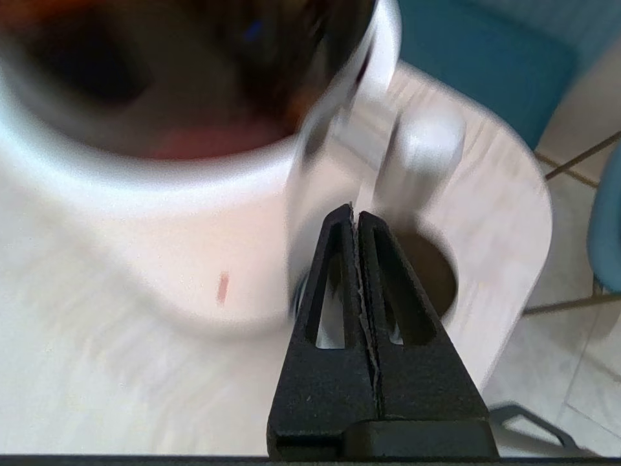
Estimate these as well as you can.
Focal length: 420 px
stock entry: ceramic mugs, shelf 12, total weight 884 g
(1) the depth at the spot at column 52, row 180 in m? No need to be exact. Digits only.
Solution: 0.17
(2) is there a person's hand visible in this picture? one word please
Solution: no
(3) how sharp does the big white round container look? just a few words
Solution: very blurry, out of focus
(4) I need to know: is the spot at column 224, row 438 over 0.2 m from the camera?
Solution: yes
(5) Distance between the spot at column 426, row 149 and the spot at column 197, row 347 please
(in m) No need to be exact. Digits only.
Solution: 0.30
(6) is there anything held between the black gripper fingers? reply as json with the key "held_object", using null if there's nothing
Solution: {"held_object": null}
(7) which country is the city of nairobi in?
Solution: nairobi is in kenya.
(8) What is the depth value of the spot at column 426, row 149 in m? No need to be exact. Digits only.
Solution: 0.15
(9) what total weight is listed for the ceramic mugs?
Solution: the listed total weight is 884 g.
